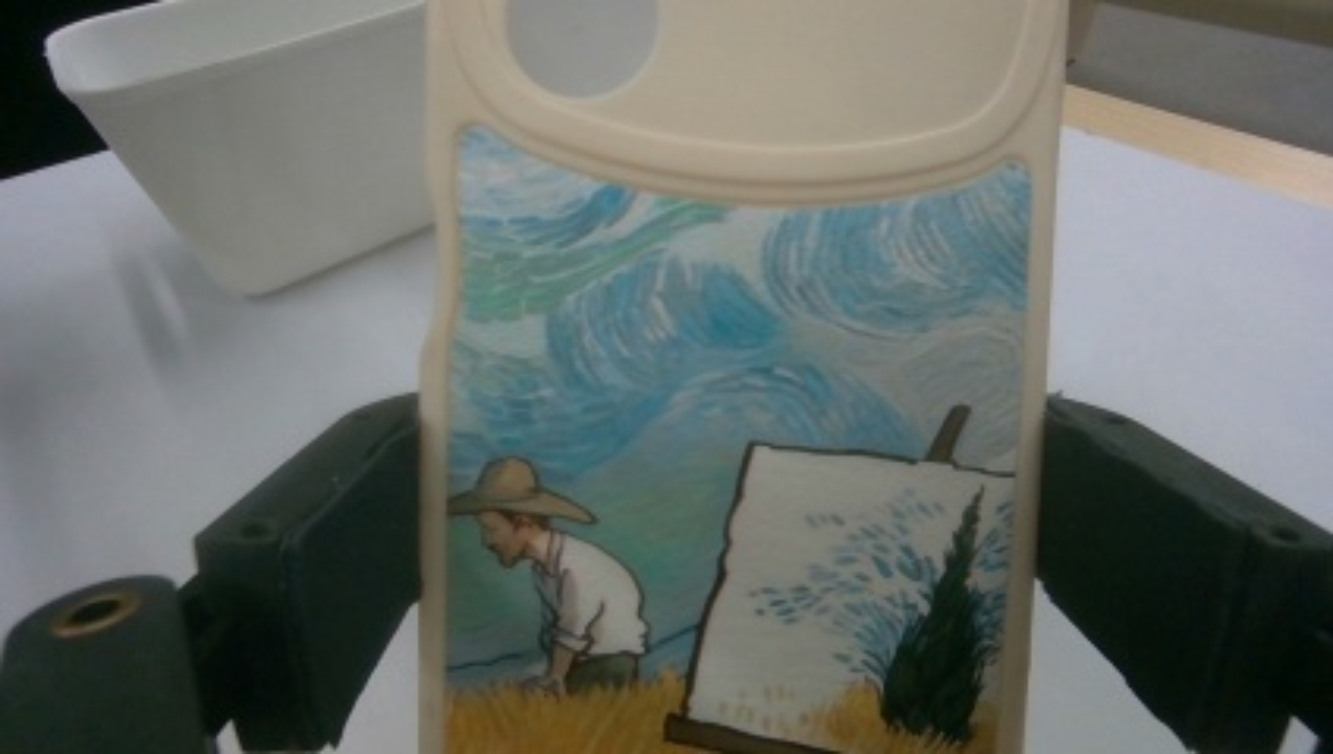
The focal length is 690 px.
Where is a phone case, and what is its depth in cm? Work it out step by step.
Position in the image: (734, 369)
Edge pixels: (422, 376), (1042, 376)
Apparent span = 1042 − 422 = 620 px
Actual span ≈ 7.1 cm
Distance = focal length × actual span ÷ apparent span = 690 × 7.1 ÷ 620 = 7.9 cm
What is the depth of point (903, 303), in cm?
7.5
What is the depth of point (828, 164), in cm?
7.5
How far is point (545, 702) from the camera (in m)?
0.080
